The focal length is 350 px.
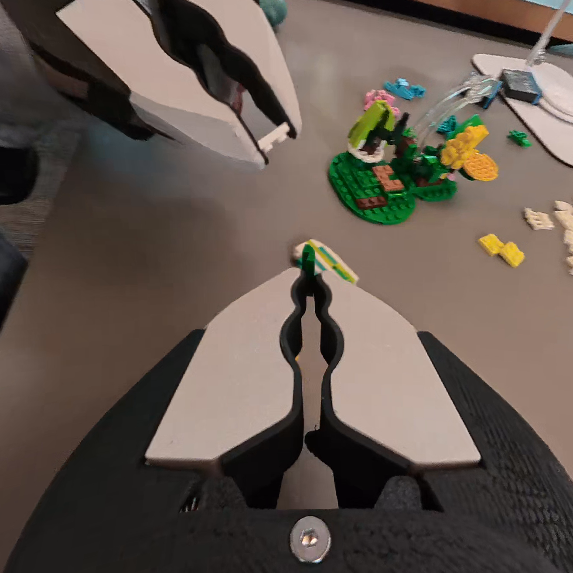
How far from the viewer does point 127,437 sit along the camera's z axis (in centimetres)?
7.0

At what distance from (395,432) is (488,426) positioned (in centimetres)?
1.9

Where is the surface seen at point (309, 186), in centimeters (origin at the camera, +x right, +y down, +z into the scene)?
(2.0, -7.5, 26.8)

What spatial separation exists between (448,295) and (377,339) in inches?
6.49

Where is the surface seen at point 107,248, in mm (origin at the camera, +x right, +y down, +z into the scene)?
(-99, -21, 210)

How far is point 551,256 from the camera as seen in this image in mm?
268

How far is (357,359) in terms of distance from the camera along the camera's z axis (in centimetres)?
8.4

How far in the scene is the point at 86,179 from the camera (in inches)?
9.31

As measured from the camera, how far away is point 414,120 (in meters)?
0.347

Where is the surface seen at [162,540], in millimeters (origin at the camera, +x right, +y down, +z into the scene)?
(-17, 36, 50)

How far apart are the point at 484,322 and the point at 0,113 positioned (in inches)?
12.93

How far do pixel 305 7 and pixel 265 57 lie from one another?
39.0 centimetres

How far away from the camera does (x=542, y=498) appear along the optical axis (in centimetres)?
5.4

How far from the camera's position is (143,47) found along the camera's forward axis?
0.146 meters

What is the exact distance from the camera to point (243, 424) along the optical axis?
7.1 cm

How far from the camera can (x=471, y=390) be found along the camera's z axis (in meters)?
0.074
